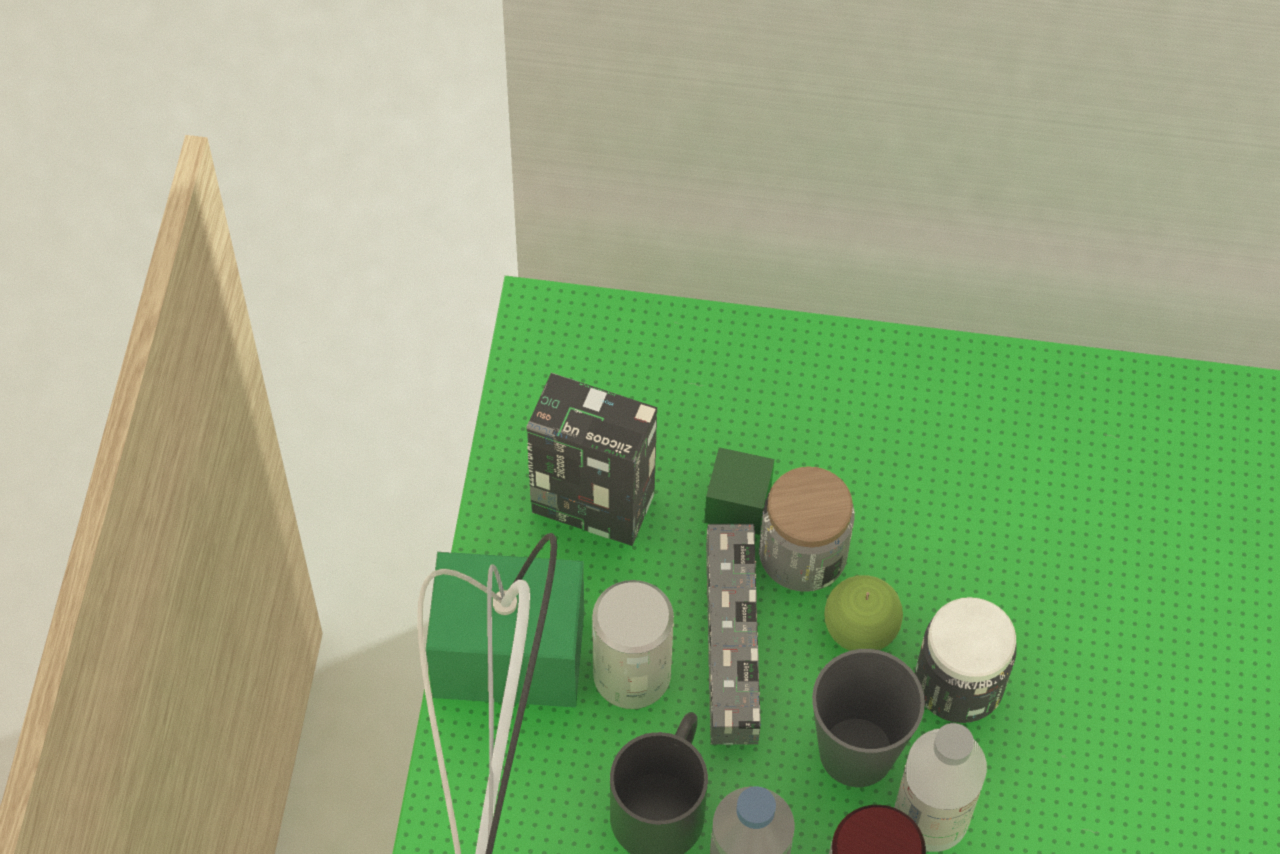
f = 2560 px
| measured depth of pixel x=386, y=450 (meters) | 3.32 |
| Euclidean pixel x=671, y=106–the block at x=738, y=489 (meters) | 0.36 |
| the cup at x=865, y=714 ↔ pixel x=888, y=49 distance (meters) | 0.57 |
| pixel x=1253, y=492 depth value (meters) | 2.28 |
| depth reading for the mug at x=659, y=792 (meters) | 2.13 |
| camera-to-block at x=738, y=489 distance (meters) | 2.22 |
